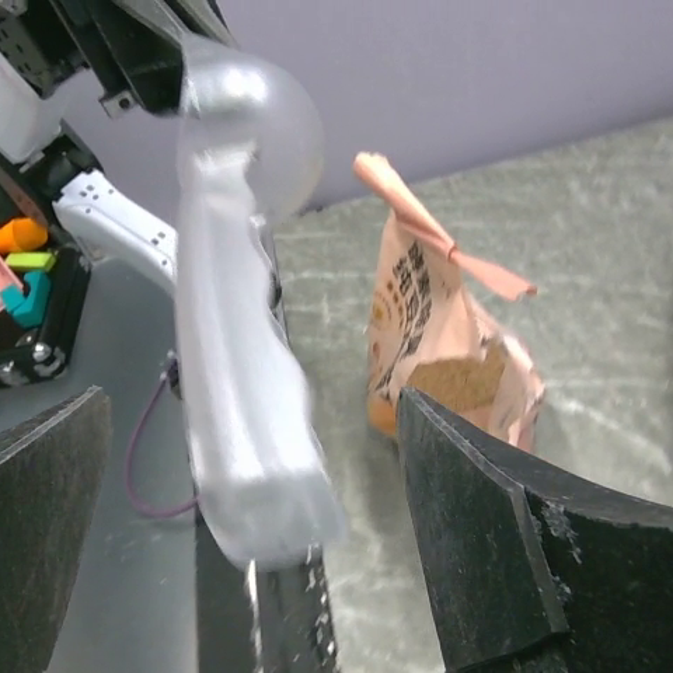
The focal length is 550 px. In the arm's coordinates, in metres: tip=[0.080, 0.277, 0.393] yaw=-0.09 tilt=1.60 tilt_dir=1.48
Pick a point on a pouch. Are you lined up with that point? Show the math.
Pouch: at (433, 342)
Where the gripper would land if lowered straight down: (251, 401)
Offset right in the picture ≈ 0.069 m
Offset up in the picture ≈ 0.154 m
Picture right, in the arm's axes = (cos(yaw), sin(yaw)) = (cos(-0.09), sin(-0.09)) = (0.996, -0.090)
Picture up, in the arm's axes = (-sin(yaw), cos(yaw)) = (0.090, 0.996)
Move = offset right * picture right + offset up * picture up = 0.069 * (0.996, -0.090) + 0.154 * (0.090, 0.996) = (0.083, 0.147) m
New position = tip + move = (0.080, 0.277) + (0.083, 0.147) = (0.163, 0.424) m
Length of the move = sqrt(0.083^2 + 0.147^2) = 0.169 m
Lined up (within 0.02 m)? 0.169 >= 0.02, so no
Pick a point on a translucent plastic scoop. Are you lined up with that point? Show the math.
Translucent plastic scoop: at (253, 136)
Where the gripper would land if lowered straight down: (251, 401)
Offset right in the picture ≈ 0.009 m
Offset up in the picture ≈ 0.064 m
Picture right, in the arm's axes = (cos(yaw), sin(yaw)) = (cos(-0.09), sin(-0.09)) = (0.996, -0.090)
Picture up, in the arm's axes = (-sin(yaw), cos(yaw)) = (0.090, 0.996)
Move = offset right * picture right + offset up * picture up = 0.009 * (0.996, -0.090) + 0.064 * (0.090, 0.996) = (0.015, 0.063) m
New position = tip + move = (0.080, 0.277) + (0.015, 0.063) = (0.095, 0.340) m
Length of the move = sqrt(0.015^2 + 0.063^2) = 0.065 m
Lined up (within 0.02 m)? 0.065 >= 0.02, so no
